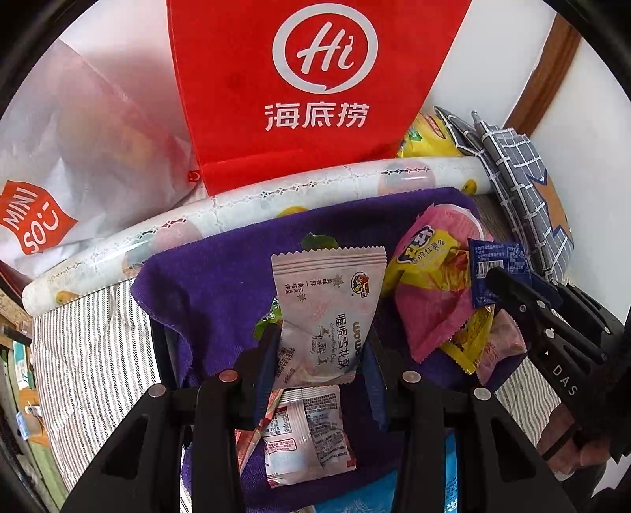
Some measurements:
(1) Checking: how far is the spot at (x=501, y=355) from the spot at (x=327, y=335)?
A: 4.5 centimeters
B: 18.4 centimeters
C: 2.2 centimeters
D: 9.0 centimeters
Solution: B
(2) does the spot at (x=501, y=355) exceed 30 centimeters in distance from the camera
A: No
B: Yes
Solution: A
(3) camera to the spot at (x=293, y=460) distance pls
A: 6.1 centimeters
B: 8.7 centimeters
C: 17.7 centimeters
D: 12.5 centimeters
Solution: D
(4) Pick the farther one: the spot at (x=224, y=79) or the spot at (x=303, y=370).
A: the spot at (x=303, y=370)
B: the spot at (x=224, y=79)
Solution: B
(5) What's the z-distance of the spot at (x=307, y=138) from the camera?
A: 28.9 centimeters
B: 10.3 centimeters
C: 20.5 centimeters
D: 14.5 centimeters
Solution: C
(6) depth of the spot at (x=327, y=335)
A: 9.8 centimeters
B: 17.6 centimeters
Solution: A
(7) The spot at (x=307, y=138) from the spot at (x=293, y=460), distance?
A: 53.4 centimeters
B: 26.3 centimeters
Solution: B
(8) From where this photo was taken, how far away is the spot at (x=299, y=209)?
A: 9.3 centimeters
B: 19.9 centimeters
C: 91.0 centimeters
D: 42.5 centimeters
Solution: B
